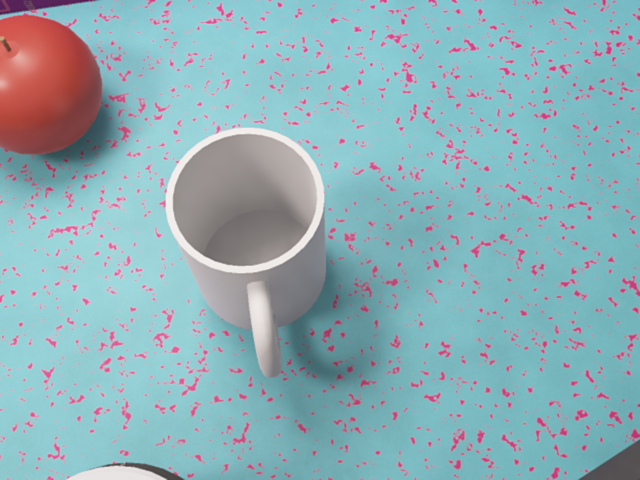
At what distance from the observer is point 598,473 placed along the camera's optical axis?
15.26 inches

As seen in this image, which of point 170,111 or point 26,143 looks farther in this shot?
point 170,111

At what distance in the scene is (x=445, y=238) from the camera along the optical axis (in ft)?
1.57

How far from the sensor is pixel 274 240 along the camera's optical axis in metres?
0.48

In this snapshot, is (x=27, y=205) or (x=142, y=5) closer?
(x=27, y=205)

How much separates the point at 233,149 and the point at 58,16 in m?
0.20

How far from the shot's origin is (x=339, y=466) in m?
0.43

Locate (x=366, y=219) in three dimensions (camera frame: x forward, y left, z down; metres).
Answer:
(0.484, -0.026, -0.012)

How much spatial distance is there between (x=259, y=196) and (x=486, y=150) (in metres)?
0.14

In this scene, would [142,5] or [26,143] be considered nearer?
[26,143]

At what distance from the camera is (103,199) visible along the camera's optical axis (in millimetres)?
491

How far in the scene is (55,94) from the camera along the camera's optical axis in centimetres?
44.9

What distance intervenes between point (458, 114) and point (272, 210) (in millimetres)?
126

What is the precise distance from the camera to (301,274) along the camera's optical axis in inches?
15.99

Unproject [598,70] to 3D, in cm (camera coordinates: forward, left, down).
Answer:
(51.7, -16.8, -10.2)

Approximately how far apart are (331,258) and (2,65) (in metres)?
0.20

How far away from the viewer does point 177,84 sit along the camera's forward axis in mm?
518

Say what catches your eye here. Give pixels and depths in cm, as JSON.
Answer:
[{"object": "mug", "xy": [251, 224], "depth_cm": 48.0}]
